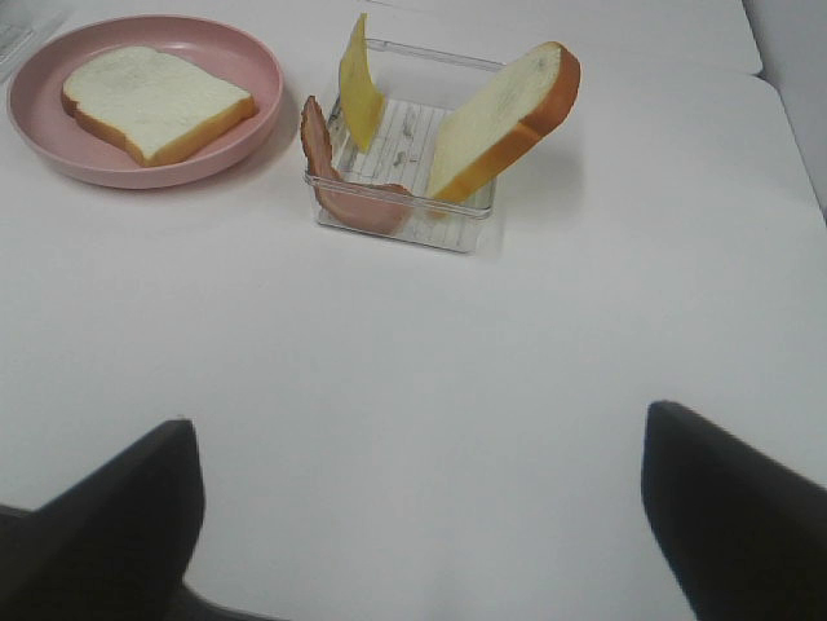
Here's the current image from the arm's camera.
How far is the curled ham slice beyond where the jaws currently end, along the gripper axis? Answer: 35.2 cm
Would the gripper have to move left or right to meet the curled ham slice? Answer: left
